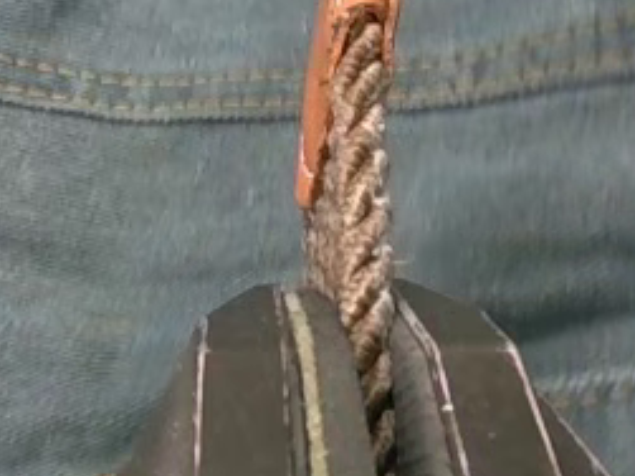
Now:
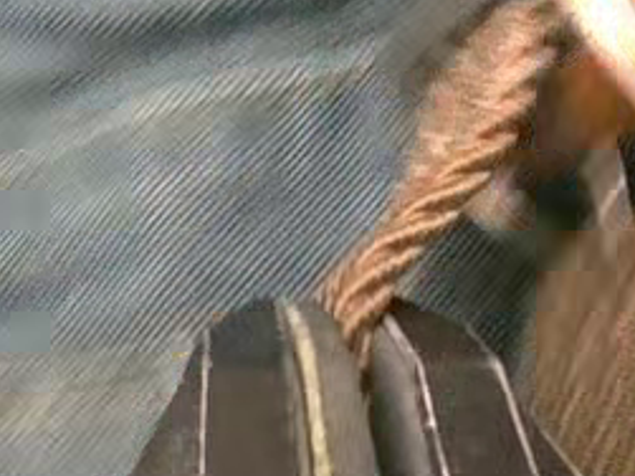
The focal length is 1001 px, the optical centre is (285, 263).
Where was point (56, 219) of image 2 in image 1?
out of view
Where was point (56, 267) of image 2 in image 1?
out of view
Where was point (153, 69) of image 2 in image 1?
hidden
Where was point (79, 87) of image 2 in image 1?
hidden
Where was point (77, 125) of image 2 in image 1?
hidden
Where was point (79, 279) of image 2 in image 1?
out of view
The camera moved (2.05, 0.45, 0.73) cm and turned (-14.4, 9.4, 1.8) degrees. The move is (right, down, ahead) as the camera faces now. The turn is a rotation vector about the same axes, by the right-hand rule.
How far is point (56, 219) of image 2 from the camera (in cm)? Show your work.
Match in image 1: out of view, so can't triangulate
Depth by eye ≈ 14.7 cm
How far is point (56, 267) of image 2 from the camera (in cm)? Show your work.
Match in image 1: out of view, so can't triangulate
Depth by eye ≈ 14.5 cm
